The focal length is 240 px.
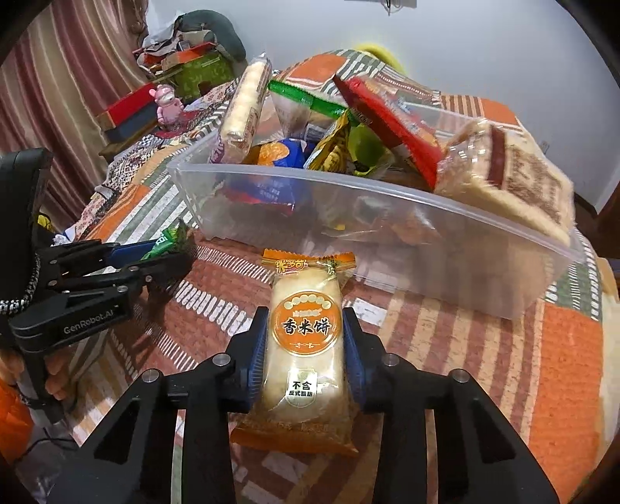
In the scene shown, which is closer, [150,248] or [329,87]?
[150,248]

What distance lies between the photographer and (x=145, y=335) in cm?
14.4

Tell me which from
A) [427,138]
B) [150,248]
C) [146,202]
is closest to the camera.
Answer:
[427,138]

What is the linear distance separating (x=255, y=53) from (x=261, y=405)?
1830mm

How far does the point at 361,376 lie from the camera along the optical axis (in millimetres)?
70

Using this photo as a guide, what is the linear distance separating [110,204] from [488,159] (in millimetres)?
846

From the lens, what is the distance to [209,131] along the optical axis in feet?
1.47

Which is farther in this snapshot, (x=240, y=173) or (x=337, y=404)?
(x=240, y=173)

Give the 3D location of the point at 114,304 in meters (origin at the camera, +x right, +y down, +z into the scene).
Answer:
(-0.101, 0.025, 0.098)

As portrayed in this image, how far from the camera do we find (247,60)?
1.22m

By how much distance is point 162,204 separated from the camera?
9.23 inches

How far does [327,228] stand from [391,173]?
0.06m

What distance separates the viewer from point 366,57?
1.773ft

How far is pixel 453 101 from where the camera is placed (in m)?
0.42

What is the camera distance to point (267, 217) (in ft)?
0.45

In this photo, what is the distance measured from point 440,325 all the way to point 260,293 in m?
0.11

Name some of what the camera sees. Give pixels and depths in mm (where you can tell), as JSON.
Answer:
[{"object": "clear plastic bin", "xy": [388, 225]}, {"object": "bread loaf pack", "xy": [515, 182]}, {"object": "orange-labelled rice cracker packet", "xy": [306, 341], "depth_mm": 90}, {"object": "pink toy", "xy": [167, 105], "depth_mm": 736}]

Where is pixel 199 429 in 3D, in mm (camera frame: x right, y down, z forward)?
(-27, 44, 46)
